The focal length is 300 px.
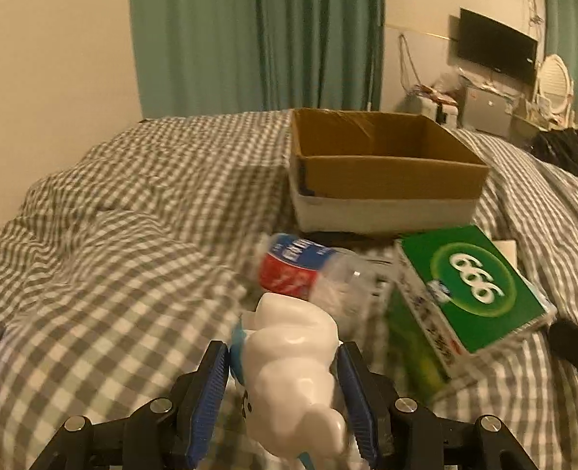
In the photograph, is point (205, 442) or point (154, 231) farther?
point (154, 231)

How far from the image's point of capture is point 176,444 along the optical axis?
5.6 cm

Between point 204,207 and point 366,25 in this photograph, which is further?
point 366,25

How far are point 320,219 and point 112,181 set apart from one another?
1.038 ft

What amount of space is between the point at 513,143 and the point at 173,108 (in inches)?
88.75

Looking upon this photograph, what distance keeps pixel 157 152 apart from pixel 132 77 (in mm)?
416

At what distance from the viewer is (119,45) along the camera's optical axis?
60.2 centimetres

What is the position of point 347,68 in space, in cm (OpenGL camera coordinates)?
(47.2, 135.6, -211.9)

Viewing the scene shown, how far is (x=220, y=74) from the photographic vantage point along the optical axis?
142.0 centimetres

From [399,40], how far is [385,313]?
7.720ft

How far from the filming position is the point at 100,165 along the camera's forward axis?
0.414 m

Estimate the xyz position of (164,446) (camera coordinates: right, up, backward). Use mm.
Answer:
(-31, -51, -55)

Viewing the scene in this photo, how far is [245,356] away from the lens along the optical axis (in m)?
0.097

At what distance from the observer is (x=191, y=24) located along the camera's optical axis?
1.029 meters

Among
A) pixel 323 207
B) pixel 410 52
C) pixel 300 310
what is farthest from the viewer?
pixel 410 52

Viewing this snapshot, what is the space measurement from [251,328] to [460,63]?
2525mm

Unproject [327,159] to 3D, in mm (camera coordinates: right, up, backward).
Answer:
(35, 70, -267)

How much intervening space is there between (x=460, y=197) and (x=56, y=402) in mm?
385

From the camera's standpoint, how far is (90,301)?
0.158m

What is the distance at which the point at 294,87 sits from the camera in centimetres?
222.1

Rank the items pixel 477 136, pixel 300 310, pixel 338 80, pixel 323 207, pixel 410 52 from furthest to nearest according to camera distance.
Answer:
1. pixel 338 80
2. pixel 410 52
3. pixel 477 136
4. pixel 323 207
5. pixel 300 310

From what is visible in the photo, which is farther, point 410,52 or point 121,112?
point 410,52

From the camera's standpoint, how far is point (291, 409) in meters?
0.079
